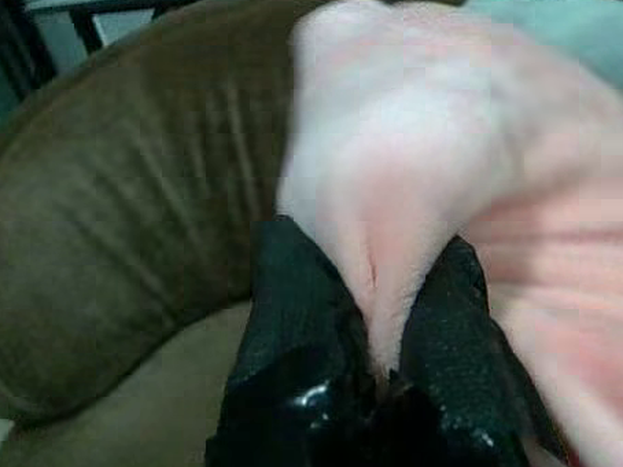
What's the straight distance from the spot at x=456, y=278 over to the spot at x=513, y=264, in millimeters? 40 mm
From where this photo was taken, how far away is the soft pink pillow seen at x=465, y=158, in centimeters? 8.3 cm
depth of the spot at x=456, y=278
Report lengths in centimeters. 6.7 cm
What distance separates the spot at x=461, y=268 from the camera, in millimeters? 69 mm
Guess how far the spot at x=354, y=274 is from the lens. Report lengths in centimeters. 6.8 cm
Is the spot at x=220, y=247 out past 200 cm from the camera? No
